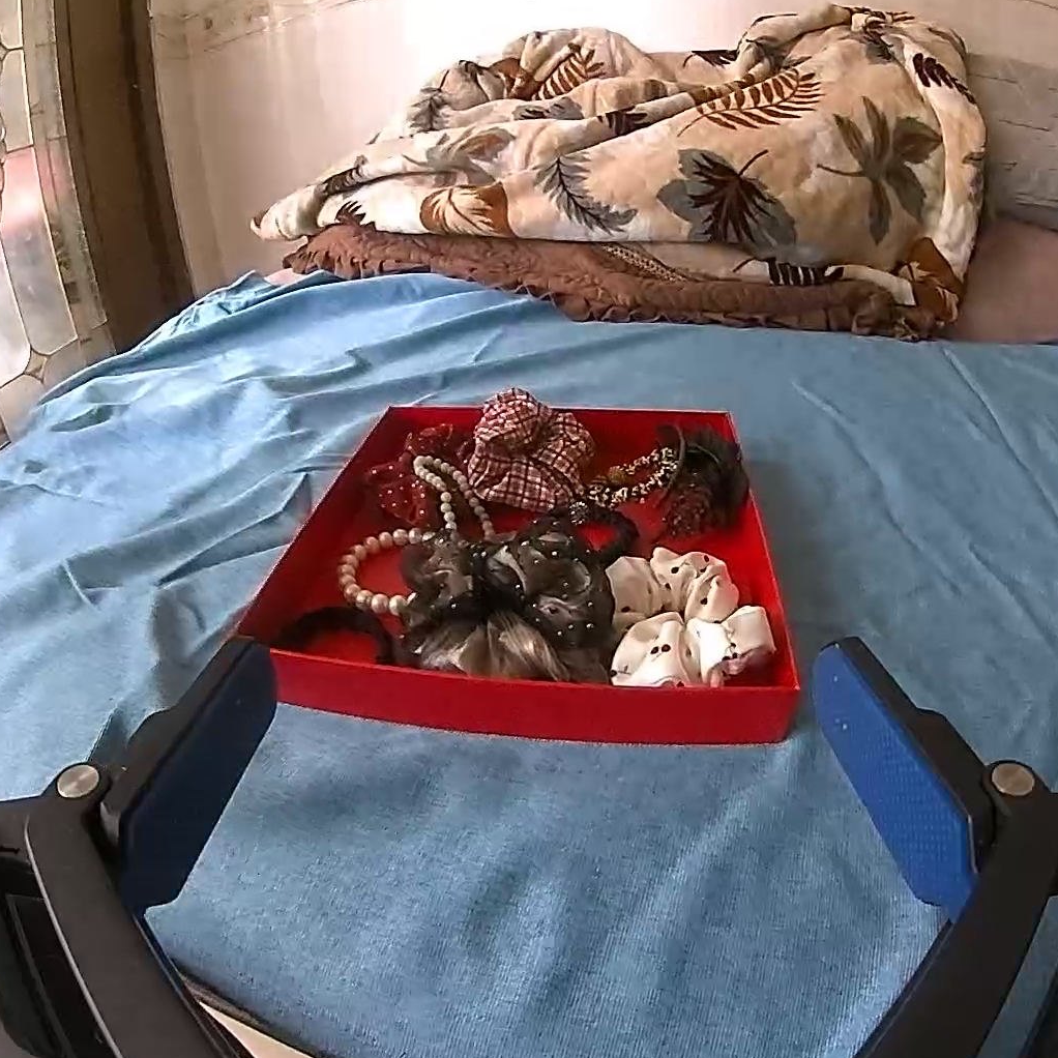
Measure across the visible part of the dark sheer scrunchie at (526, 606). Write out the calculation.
Physical size ≈ 8.6 cm
Edges: (410, 587), (611, 598)
Size in pixels = √((611 − 410)² + (598 − 587)²) = 201 px
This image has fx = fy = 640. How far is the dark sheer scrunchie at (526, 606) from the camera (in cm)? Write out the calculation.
Distance from the camera = focal length × physical size ÷ size in pixels = 640 × 8.6 ÷ 201 = 27.4 cm
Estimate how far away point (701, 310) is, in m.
0.66
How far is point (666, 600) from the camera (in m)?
0.28
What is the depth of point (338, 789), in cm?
21.4
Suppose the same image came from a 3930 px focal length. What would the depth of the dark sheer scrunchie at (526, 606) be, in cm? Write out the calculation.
Distance from the camera = focal length × physical size ÷ size in pixels = 3930 × 8.6 ÷ 201 = 168.1 cm
